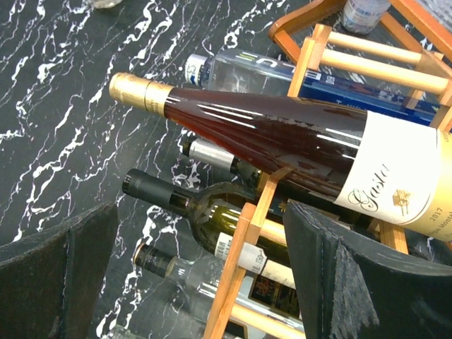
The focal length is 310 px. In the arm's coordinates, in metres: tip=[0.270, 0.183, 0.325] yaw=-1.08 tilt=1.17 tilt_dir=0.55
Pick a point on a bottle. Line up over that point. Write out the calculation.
Bottle: pixel (423, 178)
Going straight down, the gripper lands at: (228, 233)
Error right in the image ≈ 0.132 m
Error up in the image ≈ 0.025 m
Image right, in the arm's axes = (cos(yaw), sin(yaw)) = (cos(-1.08), sin(-1.08)) = (0.471, -0.882)
Image up, in the arm's axes = (-sin(yaw), cos(yaw)) = (0.882, 0.471)
Move = error right * image right + error up * image up = 0.132 * (0.471, -0.882) + 0.025 * (0.882, 0.471) = (0.084, -0.105) m
New position = tip + move = (0.270, 0.183) + (0.084, -0.105) = (0.354, 0.078) m
Length of the move = sqrt(0.084^2 + (-0.105)^2) = 0.134 m
Already lined up (within 0.02 m)? 0.134 >= 0.02, so no
